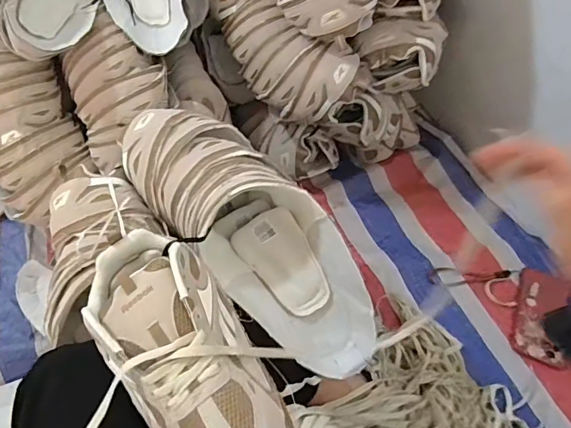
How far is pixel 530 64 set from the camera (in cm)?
82.3

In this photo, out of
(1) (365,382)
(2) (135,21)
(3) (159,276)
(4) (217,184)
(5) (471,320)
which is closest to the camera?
(3) (159,276)

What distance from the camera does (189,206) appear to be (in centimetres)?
53.1

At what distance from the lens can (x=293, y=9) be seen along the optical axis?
695mm

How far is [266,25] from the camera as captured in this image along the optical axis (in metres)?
0.753

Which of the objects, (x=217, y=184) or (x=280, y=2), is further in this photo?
(x=280, y=2)

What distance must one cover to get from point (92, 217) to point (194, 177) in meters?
0.140

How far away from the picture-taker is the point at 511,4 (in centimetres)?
79.9

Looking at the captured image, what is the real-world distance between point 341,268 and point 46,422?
344 mm

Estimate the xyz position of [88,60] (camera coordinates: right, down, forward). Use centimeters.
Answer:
(-33.0, -25.6, 68.7)

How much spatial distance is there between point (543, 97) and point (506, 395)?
1.633 ft

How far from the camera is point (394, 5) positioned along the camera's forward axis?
737 millimetres

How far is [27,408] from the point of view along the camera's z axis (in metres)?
0.412

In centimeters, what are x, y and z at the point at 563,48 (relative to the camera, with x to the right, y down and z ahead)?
(43.5, -26.6, 75.0)

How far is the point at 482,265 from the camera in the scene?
88.8cm

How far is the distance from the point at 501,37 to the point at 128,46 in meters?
0.675

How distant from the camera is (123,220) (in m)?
0.541

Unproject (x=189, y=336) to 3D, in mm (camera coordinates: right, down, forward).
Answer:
(-87, 107, 402)

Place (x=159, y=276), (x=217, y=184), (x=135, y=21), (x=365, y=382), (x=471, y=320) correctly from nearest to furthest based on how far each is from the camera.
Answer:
(x=159, y=276), (x=217, y=184), (x=365, y=382), (x=135, y=21), (x=471, y=320)

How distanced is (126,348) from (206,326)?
0.238ft

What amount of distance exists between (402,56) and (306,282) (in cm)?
41.3

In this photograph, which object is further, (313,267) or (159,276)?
(313,267)
